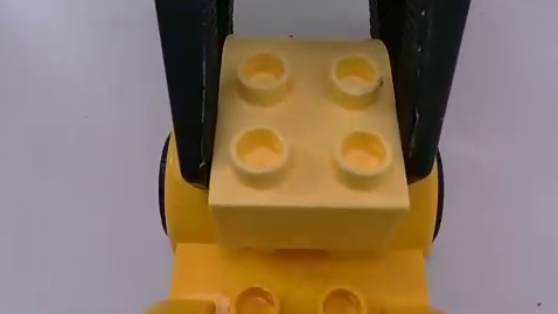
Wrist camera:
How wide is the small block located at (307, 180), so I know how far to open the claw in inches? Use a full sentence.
In reality, the small block located at (307, 180) is 1.3 inches wide.
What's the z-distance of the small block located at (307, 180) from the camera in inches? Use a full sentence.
The distance from the camera to the small block located at (307, 180) comes out to 3.0 inches.
